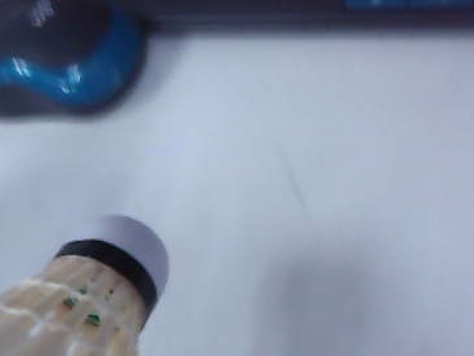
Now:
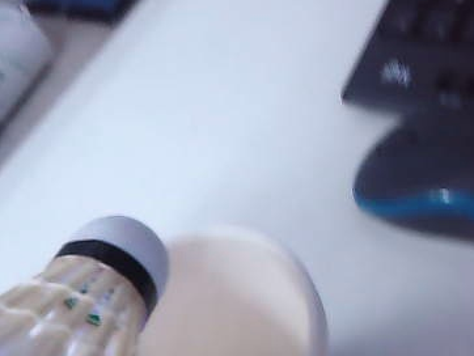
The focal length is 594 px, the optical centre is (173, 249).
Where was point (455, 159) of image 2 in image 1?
[5, 37]
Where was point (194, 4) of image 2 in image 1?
out of view
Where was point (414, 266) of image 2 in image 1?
out of view
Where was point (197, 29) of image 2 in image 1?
out of view
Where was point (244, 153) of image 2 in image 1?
out of view
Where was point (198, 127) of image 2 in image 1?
out of view
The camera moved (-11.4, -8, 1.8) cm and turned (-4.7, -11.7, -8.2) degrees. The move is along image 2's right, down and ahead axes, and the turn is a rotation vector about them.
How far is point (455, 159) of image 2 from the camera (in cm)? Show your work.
Same point in image 1: (5, 37)
Lens distortion: small
Corrected for the turn = (5, 37) rotated by (4.7, 11.7, 8.2) degrees = (162, -26)
Parallax in x = 162 - 455 = -293 px
Pixels from centre = 162 - 173 = -11 px
Depth = (focal length * move right - pixels from centre * move ahead) / parallax = (594 * (-11.4) - (-11) * 1.8) / (-293) = (-6771.6 - (-19.8)) / (-293) = -6751.8 / (-293) = 23.0 cm
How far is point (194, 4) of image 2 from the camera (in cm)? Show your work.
Same point in image 1: out of view, so can't triangulate
Depth ~ 42.4 cm
